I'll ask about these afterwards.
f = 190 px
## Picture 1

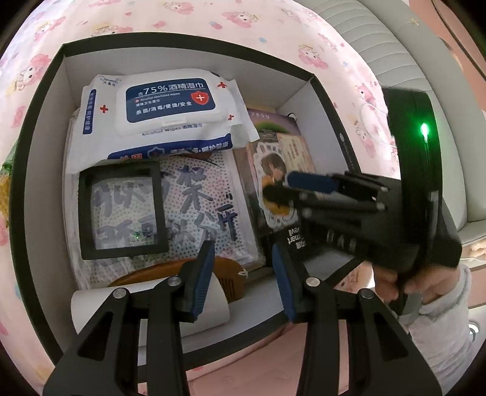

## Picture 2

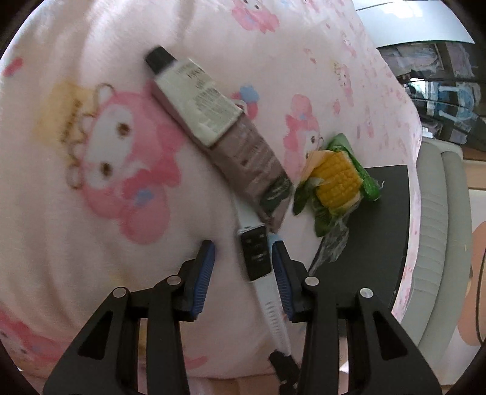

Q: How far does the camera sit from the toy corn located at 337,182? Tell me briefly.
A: I'd say 0.158 meters.
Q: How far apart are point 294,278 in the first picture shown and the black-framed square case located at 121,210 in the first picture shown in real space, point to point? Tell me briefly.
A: It's about 0.130 meters.
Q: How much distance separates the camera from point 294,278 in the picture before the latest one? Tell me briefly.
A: Estimated at 0.081 meters.
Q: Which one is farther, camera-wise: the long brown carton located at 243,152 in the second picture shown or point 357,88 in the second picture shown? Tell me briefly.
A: Point 357,88 in the second picture shown is further away.
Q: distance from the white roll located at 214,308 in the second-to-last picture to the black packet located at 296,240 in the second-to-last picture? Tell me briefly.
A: I get 0.120 meters.
